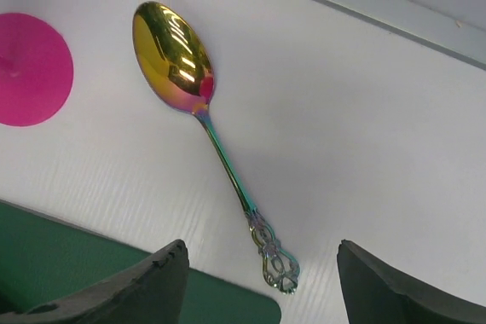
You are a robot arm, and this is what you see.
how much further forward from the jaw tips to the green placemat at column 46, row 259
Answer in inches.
The green placemat at column 46, row 259: 1.4 inches.
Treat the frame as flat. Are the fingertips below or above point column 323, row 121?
The fingertips appear below point column 323, row 121 in the frame.
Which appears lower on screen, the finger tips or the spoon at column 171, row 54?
The finger tips are lower in the photo.
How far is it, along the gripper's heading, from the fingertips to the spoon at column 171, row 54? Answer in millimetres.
117 millimetres forward.
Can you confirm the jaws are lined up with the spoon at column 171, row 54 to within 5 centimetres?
nope
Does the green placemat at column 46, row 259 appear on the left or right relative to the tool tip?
Hmm, left.
